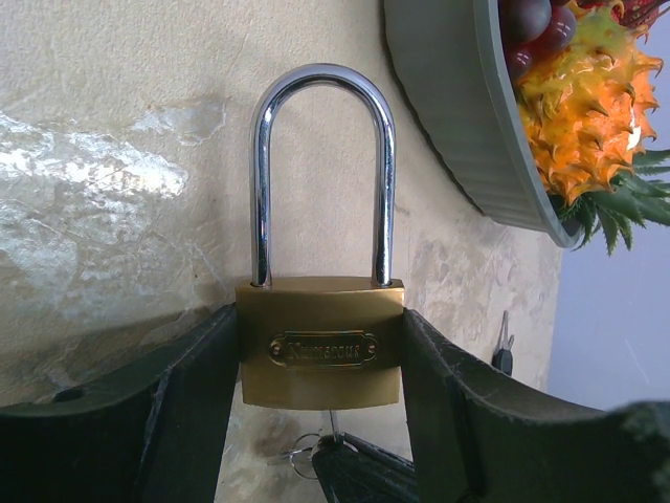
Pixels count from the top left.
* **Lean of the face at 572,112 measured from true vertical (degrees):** 28°
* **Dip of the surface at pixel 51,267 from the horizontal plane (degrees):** 0°
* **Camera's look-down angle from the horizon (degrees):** 41°
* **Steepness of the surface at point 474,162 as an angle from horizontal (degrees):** 74°
